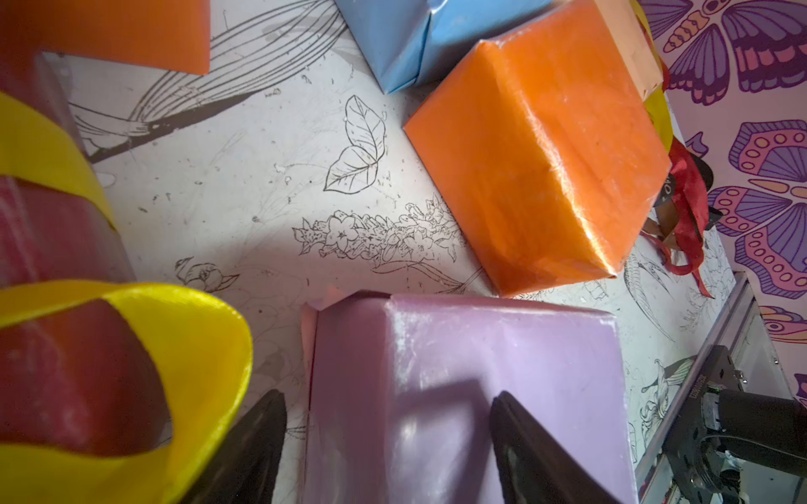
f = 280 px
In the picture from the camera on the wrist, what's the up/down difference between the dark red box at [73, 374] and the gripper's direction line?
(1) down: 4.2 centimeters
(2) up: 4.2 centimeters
(2) up: 4.2 centimeters
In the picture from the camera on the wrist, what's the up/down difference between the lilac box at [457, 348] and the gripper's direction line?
up: 1.8 centimeters
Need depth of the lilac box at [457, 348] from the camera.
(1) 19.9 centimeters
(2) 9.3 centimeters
(2) 9.3 centimeters
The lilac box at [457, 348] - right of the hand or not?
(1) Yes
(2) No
(1) Yes
